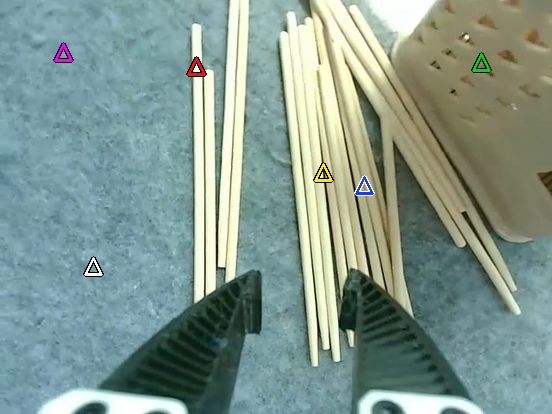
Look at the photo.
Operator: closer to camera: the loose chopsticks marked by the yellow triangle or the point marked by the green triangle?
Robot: point marked by the green triangle
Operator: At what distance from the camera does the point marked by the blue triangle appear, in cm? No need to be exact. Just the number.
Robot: 23
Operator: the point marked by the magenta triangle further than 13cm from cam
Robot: yes
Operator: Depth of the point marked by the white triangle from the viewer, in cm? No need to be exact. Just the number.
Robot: 22
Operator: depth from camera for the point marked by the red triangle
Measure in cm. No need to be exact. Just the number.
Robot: 22
